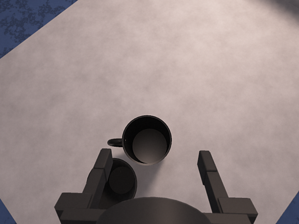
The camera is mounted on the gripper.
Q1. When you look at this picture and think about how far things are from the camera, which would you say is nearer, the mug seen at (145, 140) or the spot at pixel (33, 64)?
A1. the mug seen at (145, 140)

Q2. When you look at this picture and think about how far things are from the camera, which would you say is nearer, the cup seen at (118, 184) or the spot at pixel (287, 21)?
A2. the cup seen at (118, 184)

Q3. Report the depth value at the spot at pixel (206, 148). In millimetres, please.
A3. 383 mm

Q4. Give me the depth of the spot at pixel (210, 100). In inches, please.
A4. 16.3 in

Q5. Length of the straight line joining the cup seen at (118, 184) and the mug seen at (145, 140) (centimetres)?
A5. 10.9 cm

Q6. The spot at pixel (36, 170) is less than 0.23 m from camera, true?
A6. no

